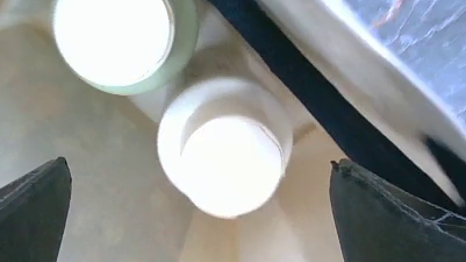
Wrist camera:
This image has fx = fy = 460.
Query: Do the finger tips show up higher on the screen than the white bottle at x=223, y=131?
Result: no
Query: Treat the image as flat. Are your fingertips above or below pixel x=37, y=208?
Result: above
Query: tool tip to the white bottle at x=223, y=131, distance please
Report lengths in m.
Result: 0.048 m
